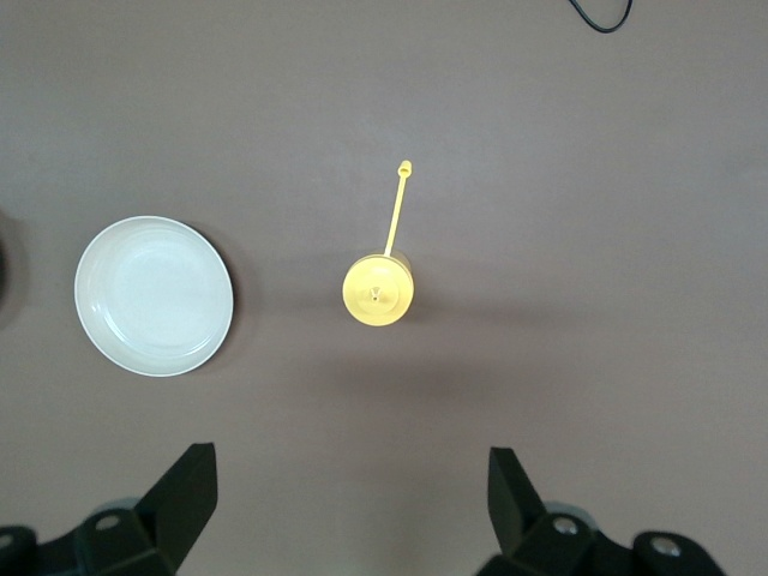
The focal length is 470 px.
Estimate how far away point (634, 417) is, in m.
0.578
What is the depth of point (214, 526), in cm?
62.7
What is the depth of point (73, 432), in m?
0.618
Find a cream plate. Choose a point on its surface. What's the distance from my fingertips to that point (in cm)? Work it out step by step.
Where the fingertips would meet: pixel (356, 459), depth ≈ 16.4 cm
Cream plate: pixel (153, 287), depth ≈ 57.9 cm
Ahead = object depth - fingertip depth = 57.9 - 16.4 = 41.5 cm
Right of the fingertips ≈ -28.2 cm
Down from the fingertips ≈ -6.3 cm
Straight-line distance = sqrt(ahead^2 + right^2 + down^2) = sqrt(41.5^2 + (-28.2)^2 + (-6.3)^2) = 50.6 cm
